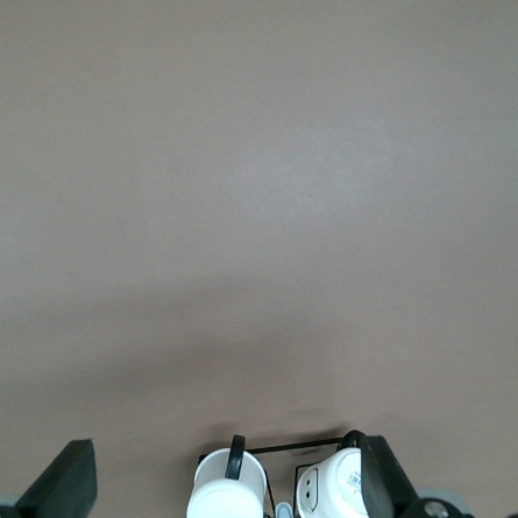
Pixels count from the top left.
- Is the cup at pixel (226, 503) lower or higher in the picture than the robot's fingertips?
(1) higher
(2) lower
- 2
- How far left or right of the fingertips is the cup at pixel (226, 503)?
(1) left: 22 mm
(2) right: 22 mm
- 1
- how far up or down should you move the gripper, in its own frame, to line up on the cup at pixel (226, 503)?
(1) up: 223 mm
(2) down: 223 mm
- 2
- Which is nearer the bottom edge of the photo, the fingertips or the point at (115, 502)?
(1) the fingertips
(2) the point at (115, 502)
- 2
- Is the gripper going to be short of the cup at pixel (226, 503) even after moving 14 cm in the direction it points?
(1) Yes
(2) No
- 1
